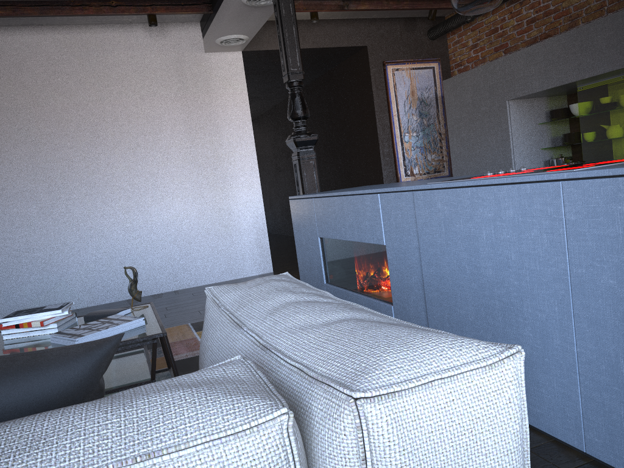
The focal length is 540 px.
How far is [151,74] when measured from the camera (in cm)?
548

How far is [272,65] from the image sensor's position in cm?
666

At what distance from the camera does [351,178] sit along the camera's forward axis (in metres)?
7.27

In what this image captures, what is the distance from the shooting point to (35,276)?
519cm

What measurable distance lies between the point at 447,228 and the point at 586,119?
319 centimetres

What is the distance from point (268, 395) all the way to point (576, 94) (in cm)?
525

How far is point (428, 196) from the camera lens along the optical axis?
215 centimetres

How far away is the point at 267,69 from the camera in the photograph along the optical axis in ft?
22.4

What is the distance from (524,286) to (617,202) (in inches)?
17.6

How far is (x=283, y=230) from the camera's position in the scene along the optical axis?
10617 mm

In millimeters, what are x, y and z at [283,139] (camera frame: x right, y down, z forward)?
(-508, -1762, 9687)

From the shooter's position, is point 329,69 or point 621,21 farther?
point 329,69

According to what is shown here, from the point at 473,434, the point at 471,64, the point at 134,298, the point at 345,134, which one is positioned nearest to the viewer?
the point at 473,434

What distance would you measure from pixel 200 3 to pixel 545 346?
4.49 m

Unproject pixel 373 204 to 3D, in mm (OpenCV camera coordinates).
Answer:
(297, -160, 2617)

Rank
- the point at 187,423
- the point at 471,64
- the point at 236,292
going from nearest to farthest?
1. the point at 187,423
2. the point at 236,292
3. the point at 471,64

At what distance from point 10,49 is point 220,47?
195 centimetres

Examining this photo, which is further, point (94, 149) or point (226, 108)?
point (226, 108)

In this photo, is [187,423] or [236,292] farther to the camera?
[236,292]

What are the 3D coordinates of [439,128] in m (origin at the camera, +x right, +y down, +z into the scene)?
(1.56, -1.33, 6.63)

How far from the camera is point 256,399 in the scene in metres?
0.67

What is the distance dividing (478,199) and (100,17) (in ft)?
15.1

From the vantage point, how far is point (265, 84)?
25.5ft
